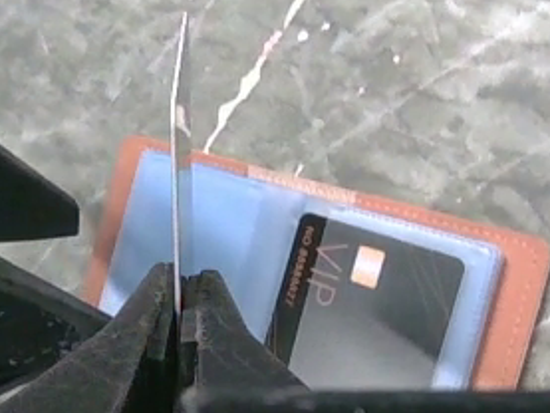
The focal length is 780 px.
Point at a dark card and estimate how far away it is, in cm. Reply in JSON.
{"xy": [368, 298], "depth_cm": 22.4}
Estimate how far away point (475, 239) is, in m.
0.213
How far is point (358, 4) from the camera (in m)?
0.252
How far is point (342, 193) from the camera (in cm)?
24.1
